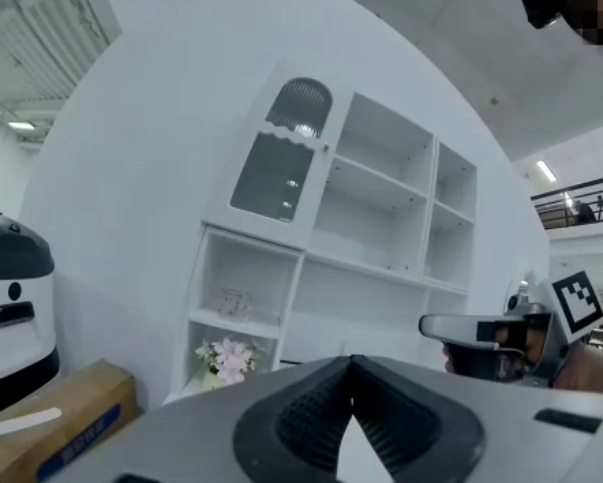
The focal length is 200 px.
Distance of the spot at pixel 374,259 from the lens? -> 854mm
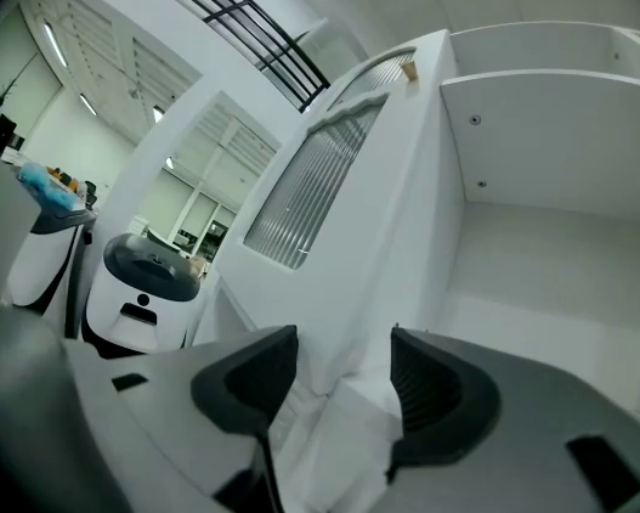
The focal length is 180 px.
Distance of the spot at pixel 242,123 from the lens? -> 1539mm
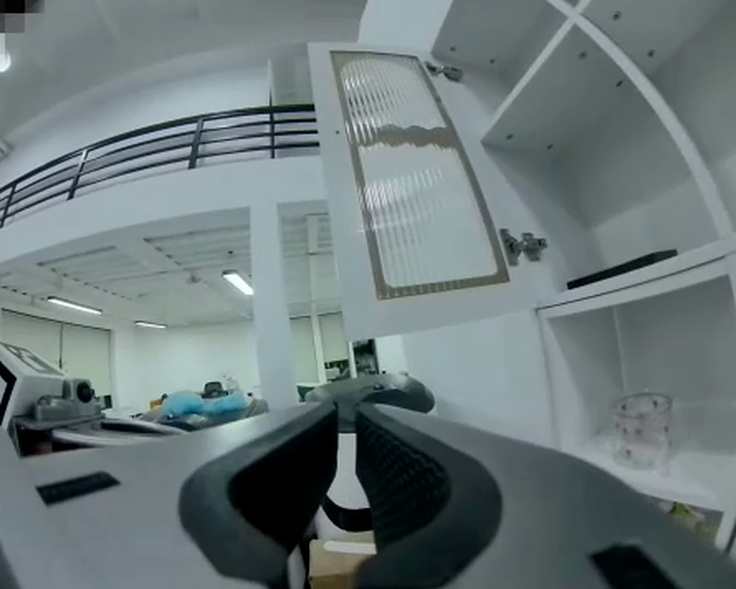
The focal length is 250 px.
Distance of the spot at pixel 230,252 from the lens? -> 2790mm
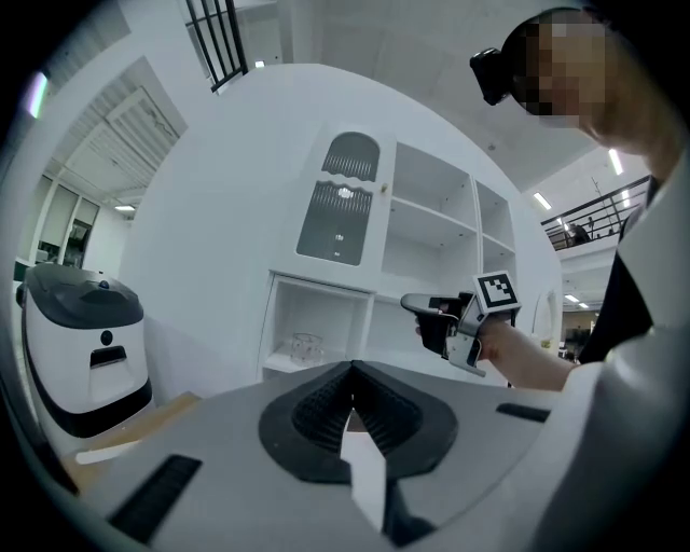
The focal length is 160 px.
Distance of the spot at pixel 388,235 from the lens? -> 726mm
